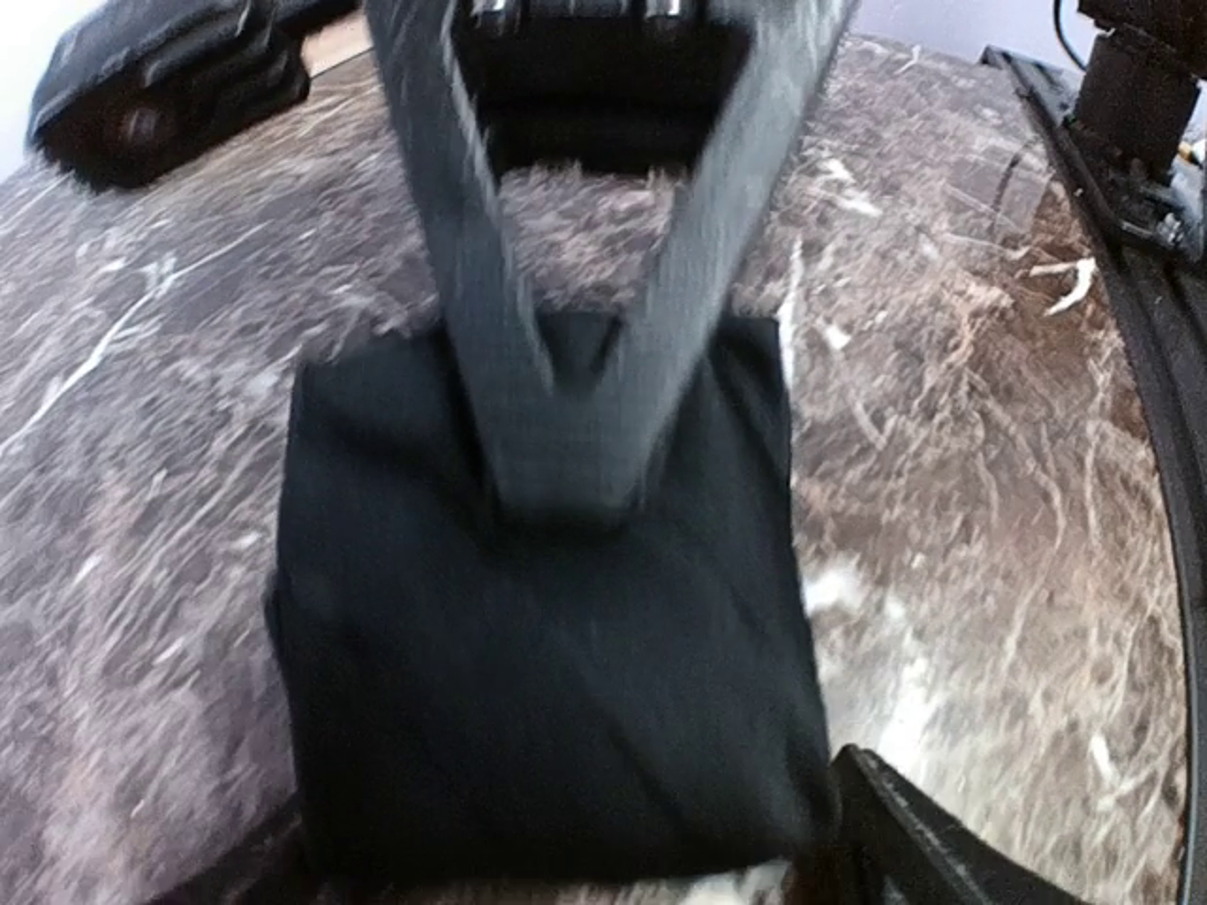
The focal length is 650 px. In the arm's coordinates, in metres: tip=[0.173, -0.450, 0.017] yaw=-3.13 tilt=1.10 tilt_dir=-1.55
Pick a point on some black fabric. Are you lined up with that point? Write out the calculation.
Black fabric: at (466, 645)
Spot straight below the gripper: (603, 797)
Offset right in the picture ≈ -0.012 m
Offset up in the picture ≈ 0.007 m
Picture right, in the arm's axes = (cos(yaw), sin(yaw)) = (cos(-3.13), sin(-3.13)) = (-1.000, -0.012)
Picture up, in the arm's axes = (-sin(yaw), cos(yaw)) = (0.012, -1.000)
Move = offset right × picture right + offset up × picture up = -0.012 × (-1.000, -0.012) + 0.007 × (0.012, -1.000) = (0.012, -0.007) m
Goal = tip + move = (0.173, -0.450) + (0.012, -0.007) = (0.185, -0.457) m
Length of the move = √(0.012² + (-0.007)²) = 0.014 m
Lined up (within 0.02 m)? 0.014 < 0.02, so yes
